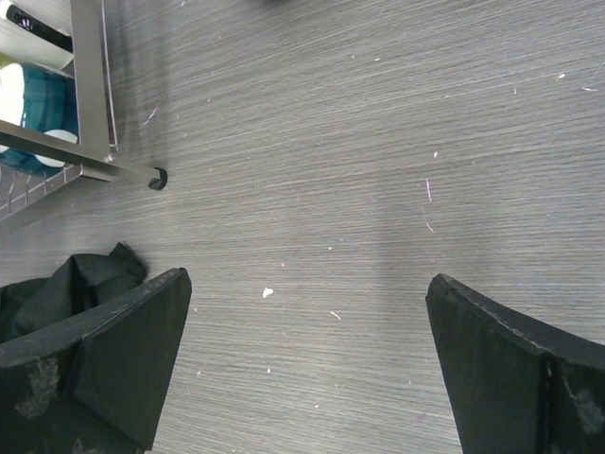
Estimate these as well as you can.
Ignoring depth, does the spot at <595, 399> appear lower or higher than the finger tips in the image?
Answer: Lower.
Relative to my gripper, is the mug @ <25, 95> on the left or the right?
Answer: Left.
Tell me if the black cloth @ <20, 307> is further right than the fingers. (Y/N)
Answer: N.
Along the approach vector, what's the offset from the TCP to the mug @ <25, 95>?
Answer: 24.2 cm.
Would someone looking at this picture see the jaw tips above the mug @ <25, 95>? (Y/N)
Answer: N.
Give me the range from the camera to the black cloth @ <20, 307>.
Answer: 42.0 cm.
